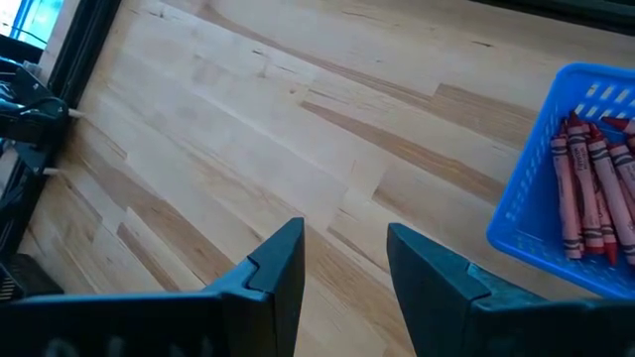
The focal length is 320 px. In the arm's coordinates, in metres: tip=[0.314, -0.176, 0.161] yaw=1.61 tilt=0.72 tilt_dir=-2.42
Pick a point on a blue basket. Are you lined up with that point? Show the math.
Blue basket: at (591, 87)
Spot straight below the gripper: (440, 234)
Offset right in the picture ≈ 0.096 m
Offset up in the picture ≈ 0.083 m
Picture right, in the arm's axes = (cos(yaw), sin(yaw)) = (cos(1.61), sin(1.61)) = (-0.039, 0.999)
Picture up, in the arm's axes = (-sin(yaw), cos(yaw)) = (-0.999, -0.039)
Move = offset right × picture right + offset up × picture up = 0.096 × (-0.039, 0.999) + 0.083 × (-0.999, -0.039) = (-0.087, 0.093) m
Goal = tip + move = (0.314, -0.176) + (-0.087, 0.093) = (0.227, -0.083) m
Length of the move = √((-0.087)² + 0.093²) = 0.127 m
Lined up (within 0.02 m)? 0.127 ≥ 0.02, so no
